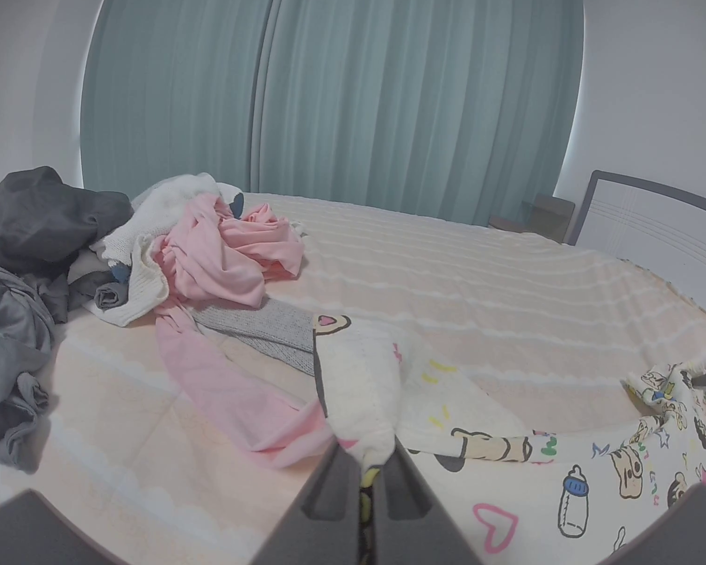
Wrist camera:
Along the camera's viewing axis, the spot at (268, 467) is 11.5 centimetres out.
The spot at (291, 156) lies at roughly 117.8 centimetres from the camera.
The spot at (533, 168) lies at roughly 116.4 centimetres from the camera.
